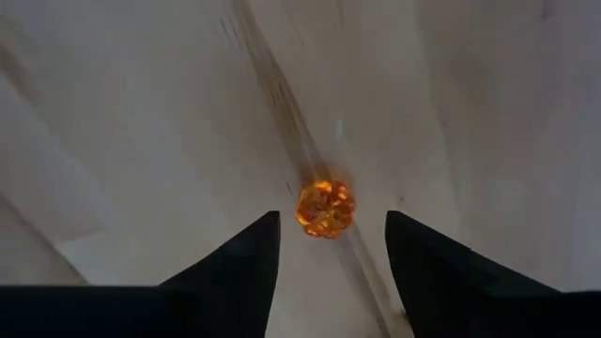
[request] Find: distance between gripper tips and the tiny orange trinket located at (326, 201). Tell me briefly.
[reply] Right now, the tiny orange trinket located at (326, 201) is 12 millimetres from the gripper tips.
